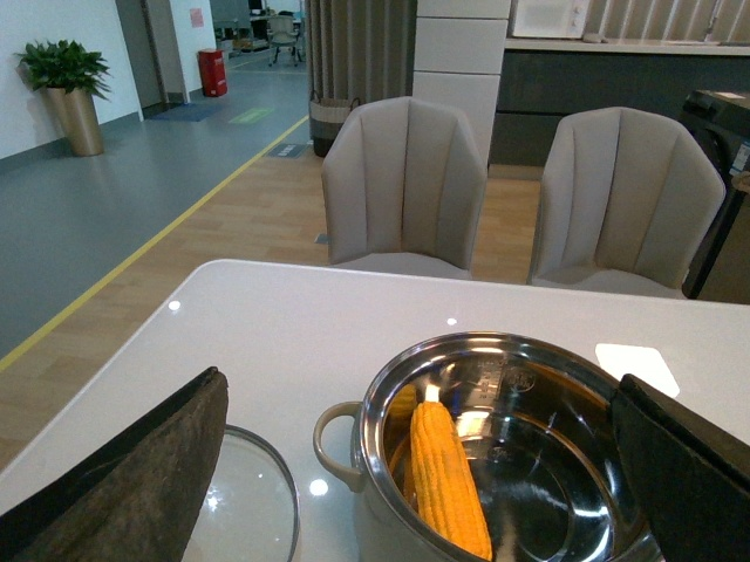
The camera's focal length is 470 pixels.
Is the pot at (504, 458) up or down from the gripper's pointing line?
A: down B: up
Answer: A: down
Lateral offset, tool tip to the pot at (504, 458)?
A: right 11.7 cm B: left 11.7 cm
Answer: A: right 11.7 cm
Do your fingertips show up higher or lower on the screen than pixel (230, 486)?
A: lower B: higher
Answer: B: higher
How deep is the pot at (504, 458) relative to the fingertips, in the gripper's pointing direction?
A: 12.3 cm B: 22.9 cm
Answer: B: 22.9 cm
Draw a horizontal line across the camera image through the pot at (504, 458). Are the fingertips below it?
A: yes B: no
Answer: B: no
